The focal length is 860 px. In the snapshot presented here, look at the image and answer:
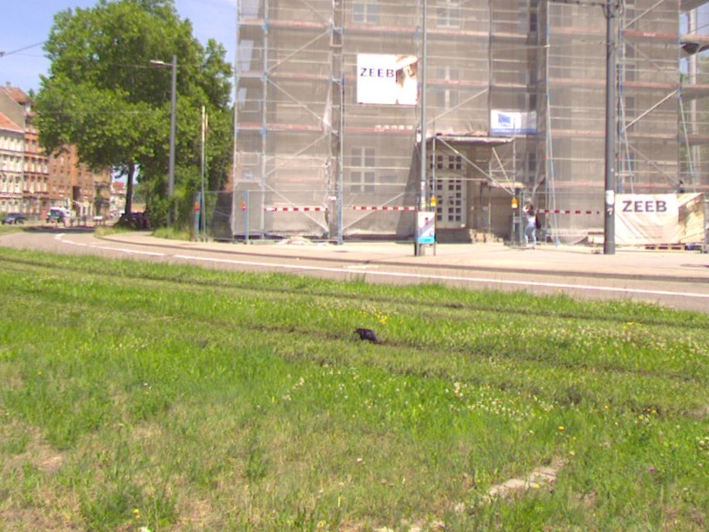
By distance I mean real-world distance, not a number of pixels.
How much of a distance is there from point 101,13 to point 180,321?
5104 centimetres

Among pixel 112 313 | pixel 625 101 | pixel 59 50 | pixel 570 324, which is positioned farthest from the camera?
pixel 59 50

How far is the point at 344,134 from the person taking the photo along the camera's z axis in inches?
1325

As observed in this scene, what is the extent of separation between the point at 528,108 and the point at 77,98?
33.0 metres

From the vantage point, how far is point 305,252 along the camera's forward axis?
3071 cm

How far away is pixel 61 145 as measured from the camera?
61.5 metres

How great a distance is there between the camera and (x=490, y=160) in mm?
34427

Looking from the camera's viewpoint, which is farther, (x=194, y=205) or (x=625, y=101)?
(x=194, y=205)

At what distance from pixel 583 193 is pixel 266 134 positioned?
1330cm

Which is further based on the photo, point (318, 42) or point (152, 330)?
point (318, 42)

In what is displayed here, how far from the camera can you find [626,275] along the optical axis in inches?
723

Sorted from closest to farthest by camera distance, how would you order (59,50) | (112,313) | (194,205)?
(112,313)
(194,205)
(59,50)

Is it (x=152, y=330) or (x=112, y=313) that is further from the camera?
(x=112, y=313)

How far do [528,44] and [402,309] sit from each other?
2449cm

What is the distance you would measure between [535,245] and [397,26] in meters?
11.6

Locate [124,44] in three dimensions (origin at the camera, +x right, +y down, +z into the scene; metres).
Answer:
(-15.92, -14.90, 58.65)

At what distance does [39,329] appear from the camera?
1010cm

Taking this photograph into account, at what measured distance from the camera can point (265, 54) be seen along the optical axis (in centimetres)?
3301

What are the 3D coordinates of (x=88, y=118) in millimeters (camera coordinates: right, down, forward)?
(-16719, -9054, 53839)

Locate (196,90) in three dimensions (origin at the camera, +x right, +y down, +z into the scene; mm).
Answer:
(-11647, -12603, 62806)

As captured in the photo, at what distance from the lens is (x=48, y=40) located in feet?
189

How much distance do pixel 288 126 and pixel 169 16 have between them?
33858 millimetres

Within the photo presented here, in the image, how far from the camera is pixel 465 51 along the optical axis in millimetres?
35800
